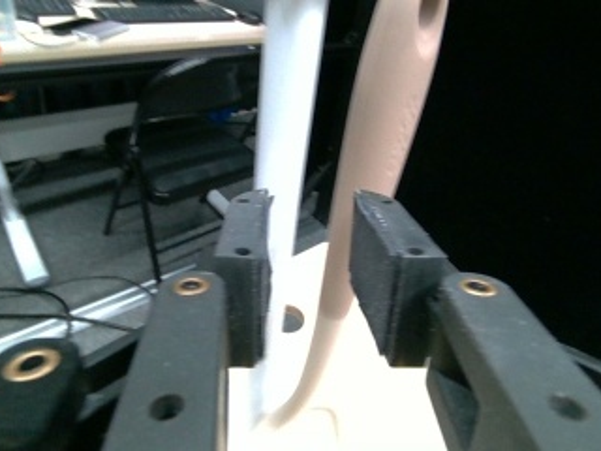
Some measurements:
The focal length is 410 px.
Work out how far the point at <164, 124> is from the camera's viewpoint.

137.3 cm or so.

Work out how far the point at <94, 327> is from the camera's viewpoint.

119.9 cm or so.

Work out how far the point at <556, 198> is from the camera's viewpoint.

112.5 cm or so.

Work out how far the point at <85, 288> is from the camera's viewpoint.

130.9 cm or so.

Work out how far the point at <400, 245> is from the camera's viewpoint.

8.4 cm or so.

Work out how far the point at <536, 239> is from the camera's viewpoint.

120.4 cm or so.

